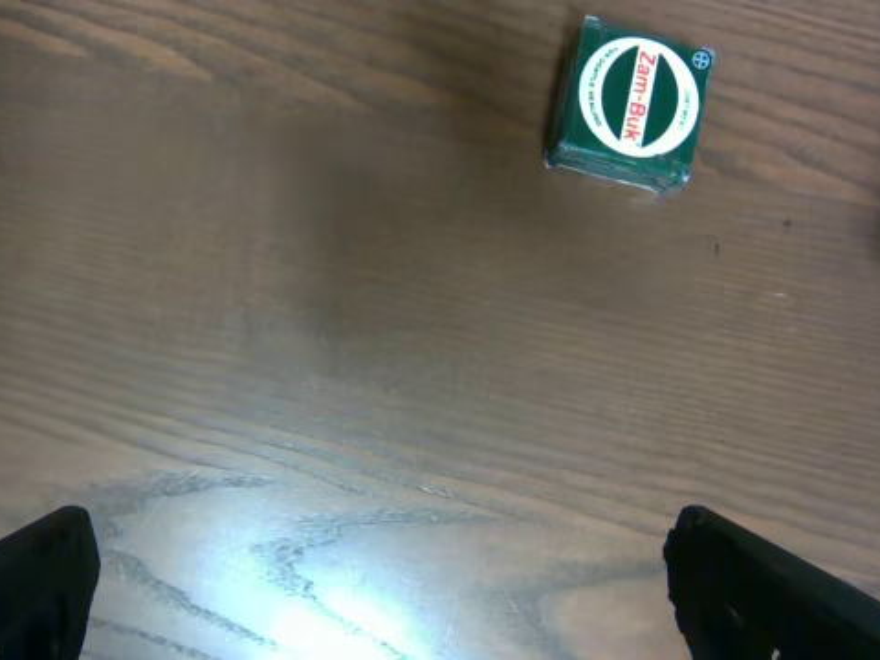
**what move, relative to the hand itself, reaches the dark green box at (631, 107)
(A) 4.5 in left, 1.8 in down and 8.4 in forward
(B) 4.5 in left, 1.8 in up and 8.4 in forward
(C) 4.5 in right, 1.8 in down and 8.4 in forward
(D) 4.5 in right, 1.8 in up and 8.4 in forward**
(D)

